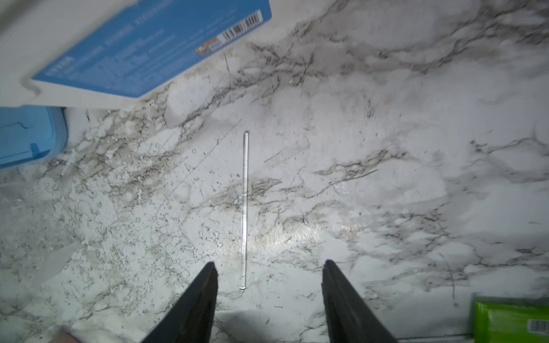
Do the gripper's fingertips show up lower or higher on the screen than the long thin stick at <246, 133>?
lower

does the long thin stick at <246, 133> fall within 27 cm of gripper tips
yes

